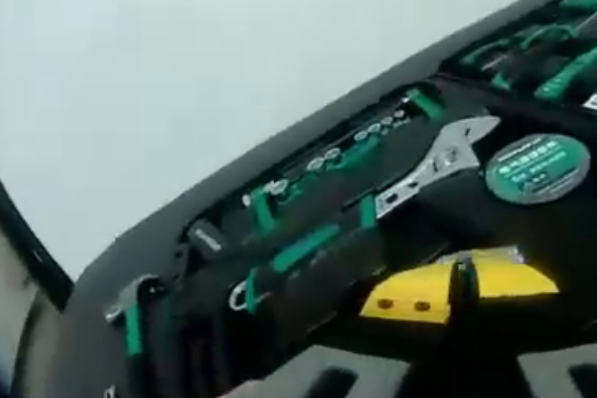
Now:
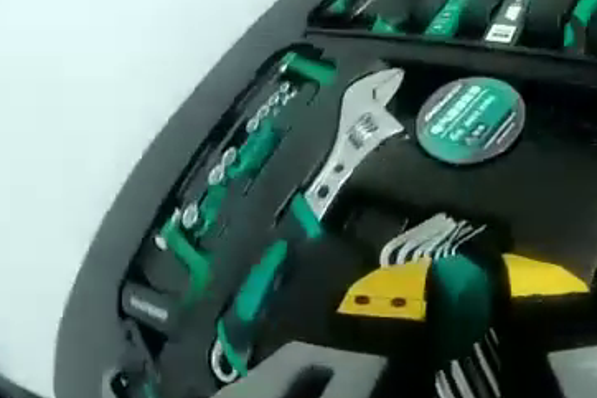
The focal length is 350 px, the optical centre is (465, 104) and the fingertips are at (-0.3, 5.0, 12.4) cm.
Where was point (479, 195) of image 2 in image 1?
[516, 230]
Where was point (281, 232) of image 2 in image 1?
[342, 218]
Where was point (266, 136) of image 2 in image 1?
[370, 147]
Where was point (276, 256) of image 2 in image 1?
[326, 234]
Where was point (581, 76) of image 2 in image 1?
out of view
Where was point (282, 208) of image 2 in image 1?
[352, 202]
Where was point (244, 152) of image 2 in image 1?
[347, 155]
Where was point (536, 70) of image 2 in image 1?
out of view
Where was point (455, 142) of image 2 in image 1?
[515, 184]
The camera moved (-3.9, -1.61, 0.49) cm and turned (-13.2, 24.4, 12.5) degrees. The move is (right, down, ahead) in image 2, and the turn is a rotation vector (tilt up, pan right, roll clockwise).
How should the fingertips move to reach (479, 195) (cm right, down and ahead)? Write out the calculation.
In image 1: (516, 230)
Lens distortion: small
Corrected for the turn = (516, 230) rotated by (13.2, -24.4, -12.5) degrees = (383, 148)
Parallax in x = 383 − 479 = -96 px
Pixels from centre = 383 − 465 = -82 px
Depth = (focal length × move right − pixels from centre × move ahead) / parallax = (350 × (-3.9) − (-82) × 0.49) / (-96) = (-1365 − (-40.18)) / (-96) = -1324.82 / (-96) = 13.8 cm
Right of the camera = (x − centre x) × depth / focal length = (479 − 465) × 13.8 / 350 = 0.6 cm
Down from the camera = (y − centre y) × depth / focal length = (195 − 104) × 13.8 / 350 = 3.6 cm
From the fingertips = (right, down, depth) − fingertips = (0.6, 3.6, 13.8) − (-0.3, 5.0, 12.4) = (0.9, -1.4, 1.4) cm
Is that point where the fingertips would close? maybe
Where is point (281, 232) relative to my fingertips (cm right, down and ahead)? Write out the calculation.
In image 1: (342, 218)
Lens distortion: too large to triangulate
Estimated depth ≈ 14.9 cm
Right of the camera ≈ -9.2 cm
Down from the camera ≈ 6.4 cm
From the fingertips = (right, down, depth) − fingertips = (-9.2, 6.4, 14.9) − (-0.3, 5.0, 12.4) = (-8.9, 1.4, 2.5) cm
Is that point where the fingertips would close? no
